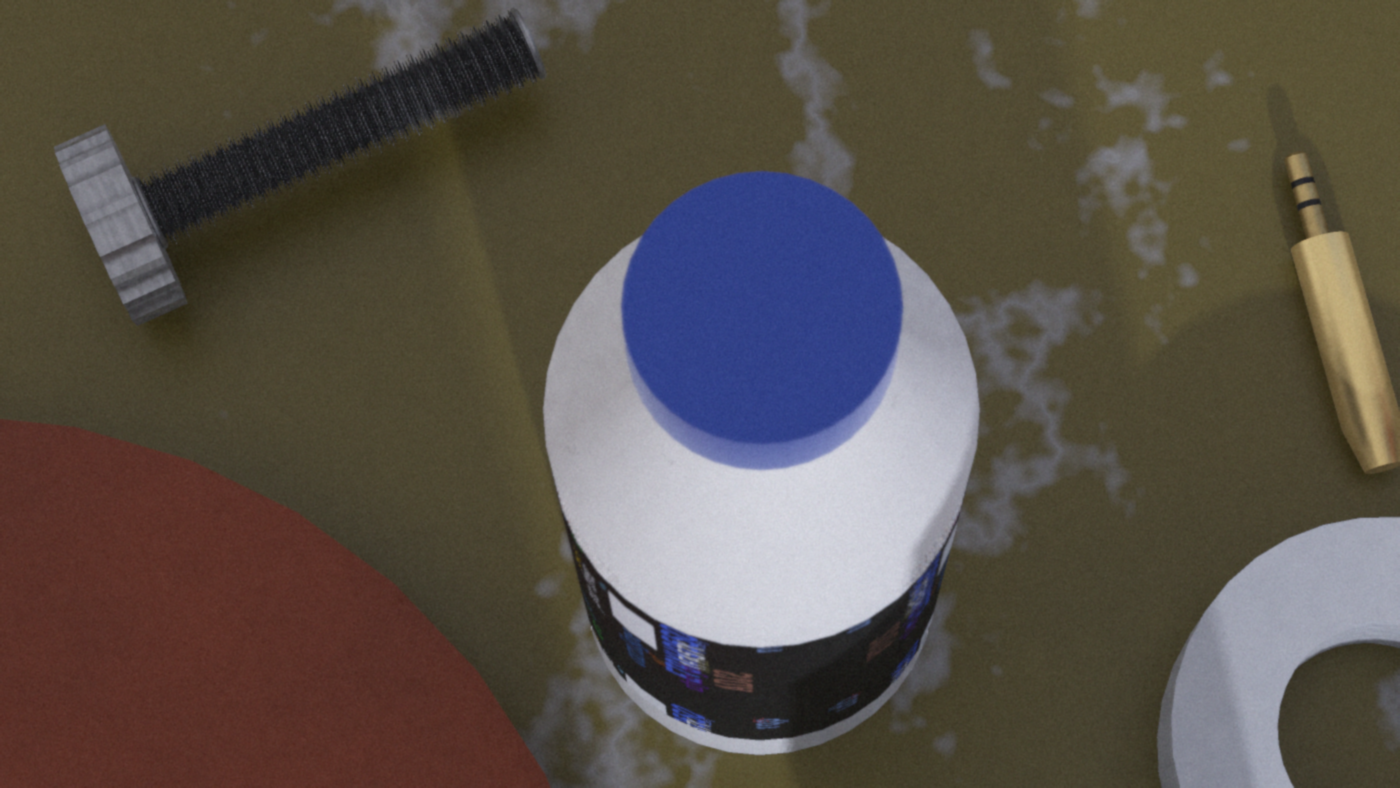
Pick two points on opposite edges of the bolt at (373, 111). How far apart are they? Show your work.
Real size ≈ 7.1 cm
Edge pixels: (92, 238), (533, 40)
Size in pixels = √((533 − 92)² + (238 − 40)²) = 483 px
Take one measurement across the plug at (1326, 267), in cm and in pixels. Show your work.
Real size ≈ 5.0 cm
Edge pixels: (1294, 152), (1384, 470)
Size in pixels = √((1384 − 1294)² + (470 − 152)²) = 330 px
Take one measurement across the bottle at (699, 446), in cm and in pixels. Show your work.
Real size ≈ 5.0 cm
Edge pixels: (544, 406), (958, 515)
Size in pixels = √((958 − 544)² + (515 − 406)²) = 428 px
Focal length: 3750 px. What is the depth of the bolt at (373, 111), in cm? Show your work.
Distance = focal length × real size / size in pixels = 3750 × 7.1 / 483 = 55.1 cm
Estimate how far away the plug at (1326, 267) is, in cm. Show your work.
Distance = focal length × real size / size in pixels = 3750 × 5.0 / 330 = 56.8 cm
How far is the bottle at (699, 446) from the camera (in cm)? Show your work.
Distance = focal length × real size / size in pixels = 3750 × 5.0 / 428 = 43.8 cm
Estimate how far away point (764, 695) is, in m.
0.491
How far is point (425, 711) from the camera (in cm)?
53.1
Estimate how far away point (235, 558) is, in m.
0.537
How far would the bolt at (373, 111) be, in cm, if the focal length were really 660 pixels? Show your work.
Distance = focal length × real size / size in pixels = 660 × 7.1 / 483 = 9.7 cm
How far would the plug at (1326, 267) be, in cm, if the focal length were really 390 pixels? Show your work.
Distance = focal length × real size / size in pixels = 390 × 5.0 / 330 = 5.9 cm
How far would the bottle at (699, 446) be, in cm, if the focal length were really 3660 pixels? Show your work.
Distance = focal length × real size / size in pixels = 3660 × 5.0 / 428 = 42.8 cm
